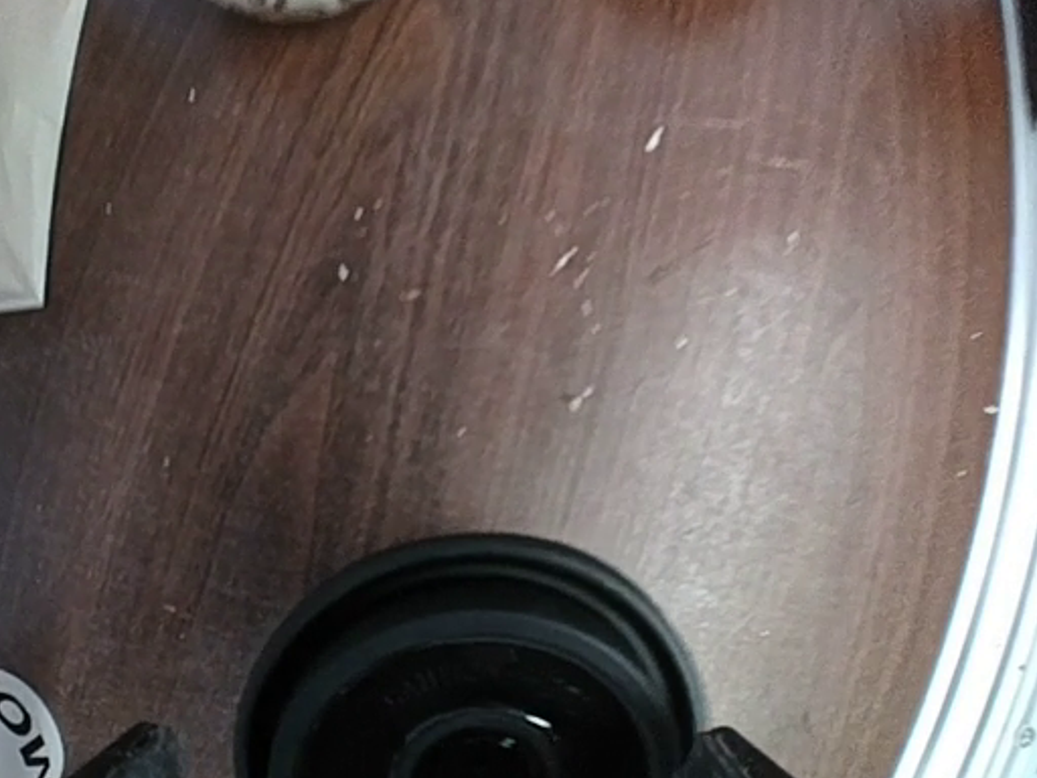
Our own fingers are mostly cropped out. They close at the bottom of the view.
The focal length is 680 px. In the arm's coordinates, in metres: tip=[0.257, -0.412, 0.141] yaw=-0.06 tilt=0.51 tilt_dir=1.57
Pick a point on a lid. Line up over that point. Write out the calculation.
Lid: pixel (470, 704)
Where the gripper would land: (435, 756)
Gap right in the picture: about 0.006 m
Gap up in the picture: about 0.008 m
Picture right, in the arm's axes = (cos(yaw), sin(yaw)) = (cos(-0.06), sin(-0.06)) = (0.998, -0.060)
Picture up, in the arm's axes = (-sin(yaw), cos(yaw)) = (0.060, 0.998)
Move = gap right * picture right + gap up * picture up = 0.006 * (0.998, -0.060) + 0.008 * (0.060, 0.998) = (0.006, 0.008) m
Goal = tip + move = (0.257, -0.412) + (0.006, 0.008) = (0.263, -0.404) m
Distance to move = sqrt(0.006^2 + 0.008^2) = 0.010 m
Already lined up (within 0.02 m)? 0.010 < 0.02, so yes
